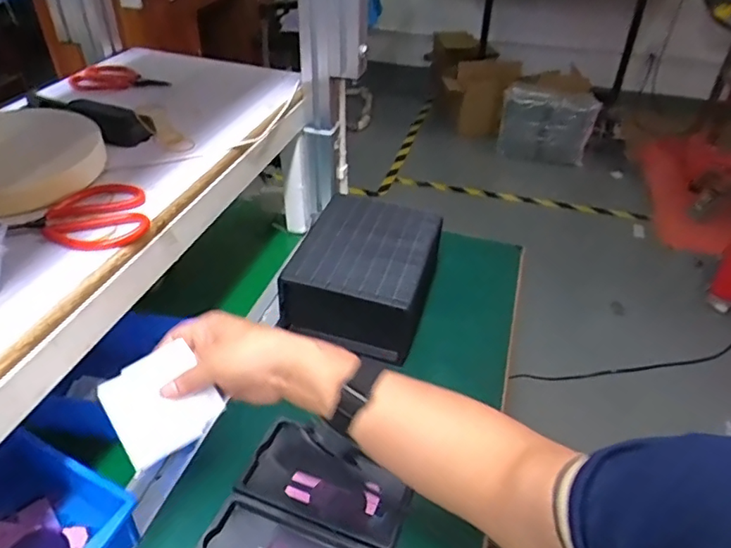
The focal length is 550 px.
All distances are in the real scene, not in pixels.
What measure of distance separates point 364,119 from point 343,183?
1.899 m

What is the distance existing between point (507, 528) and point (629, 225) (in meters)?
2.139

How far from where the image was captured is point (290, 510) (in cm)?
51.6

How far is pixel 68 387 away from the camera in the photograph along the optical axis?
609mm

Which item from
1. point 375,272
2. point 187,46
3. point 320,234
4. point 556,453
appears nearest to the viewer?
point 556,453

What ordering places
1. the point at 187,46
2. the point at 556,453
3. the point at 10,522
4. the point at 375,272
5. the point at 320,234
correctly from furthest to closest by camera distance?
the point at 187,46, the point at 320,234, the point at 375,272, the point at 10,522, the point at 556,453

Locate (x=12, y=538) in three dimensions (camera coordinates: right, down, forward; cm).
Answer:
(-30.9, 23.1, 48.3)

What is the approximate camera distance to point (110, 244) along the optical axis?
1.493 feet

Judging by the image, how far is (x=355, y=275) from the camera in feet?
2.129

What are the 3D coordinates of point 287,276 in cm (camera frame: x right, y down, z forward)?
(-9.1, 0.3, 64.9)

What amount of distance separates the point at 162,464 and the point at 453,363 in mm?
367

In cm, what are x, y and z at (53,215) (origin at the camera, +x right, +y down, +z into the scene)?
(-27.4, -5.2, 48.5)

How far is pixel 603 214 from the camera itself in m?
2.331

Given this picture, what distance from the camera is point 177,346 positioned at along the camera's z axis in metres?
0.474

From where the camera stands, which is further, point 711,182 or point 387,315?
point 711,182

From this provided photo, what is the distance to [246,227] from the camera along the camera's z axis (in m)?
0.880

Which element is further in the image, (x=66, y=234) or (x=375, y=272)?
(x=375, y=272)

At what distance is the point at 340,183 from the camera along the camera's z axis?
2.847ft

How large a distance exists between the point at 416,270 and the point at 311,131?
0.858ft

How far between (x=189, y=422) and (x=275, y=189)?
0.498m

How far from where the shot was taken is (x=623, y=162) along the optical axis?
242.1cm

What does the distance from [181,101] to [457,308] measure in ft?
1.475

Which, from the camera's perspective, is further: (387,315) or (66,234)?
(387,315)
